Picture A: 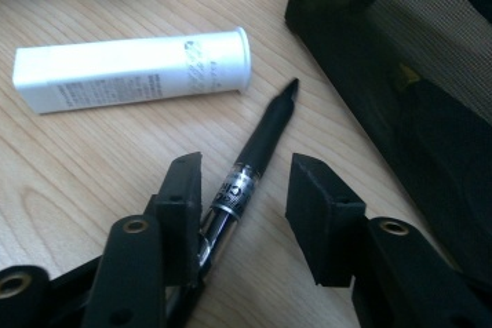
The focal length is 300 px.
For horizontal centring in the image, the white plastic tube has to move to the right.
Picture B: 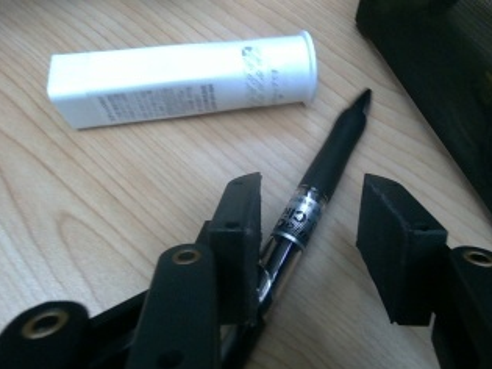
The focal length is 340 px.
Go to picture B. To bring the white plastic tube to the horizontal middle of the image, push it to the right.
